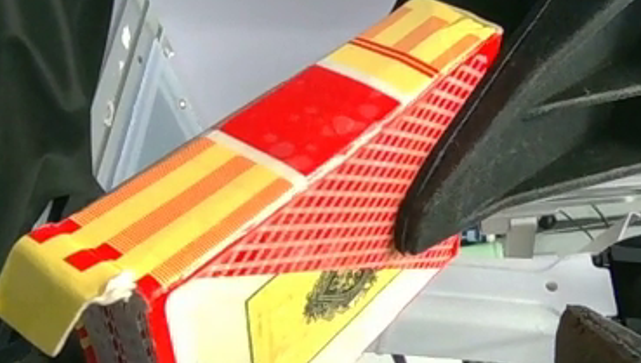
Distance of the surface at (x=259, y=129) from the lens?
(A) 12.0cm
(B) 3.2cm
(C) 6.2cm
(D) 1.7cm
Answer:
(A) 12.0cm
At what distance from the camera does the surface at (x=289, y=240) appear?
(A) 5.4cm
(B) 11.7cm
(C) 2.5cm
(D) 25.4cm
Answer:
(B) 11.7cm
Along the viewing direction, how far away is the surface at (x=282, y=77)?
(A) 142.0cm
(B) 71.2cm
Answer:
(B) 71.2cm
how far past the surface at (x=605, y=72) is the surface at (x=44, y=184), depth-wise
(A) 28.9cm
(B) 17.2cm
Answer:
(A) 28.9cm
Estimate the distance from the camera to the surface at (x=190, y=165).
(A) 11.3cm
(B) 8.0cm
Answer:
(A) 11.3cm
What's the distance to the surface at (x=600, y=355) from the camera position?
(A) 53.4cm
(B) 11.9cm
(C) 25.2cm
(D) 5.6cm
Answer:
(B) 11.9cm
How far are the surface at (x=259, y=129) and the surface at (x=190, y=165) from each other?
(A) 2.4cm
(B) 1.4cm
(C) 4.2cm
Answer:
(B) 1.4cm
